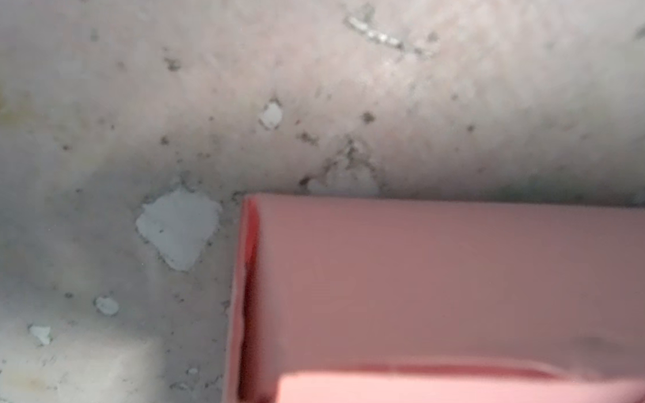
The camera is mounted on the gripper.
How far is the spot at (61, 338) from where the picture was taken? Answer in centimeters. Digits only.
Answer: 9
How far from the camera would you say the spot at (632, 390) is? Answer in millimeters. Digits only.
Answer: 153
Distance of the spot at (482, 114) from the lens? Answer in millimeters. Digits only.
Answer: 80
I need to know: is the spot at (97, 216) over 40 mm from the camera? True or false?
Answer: True
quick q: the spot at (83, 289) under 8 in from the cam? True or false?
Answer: True
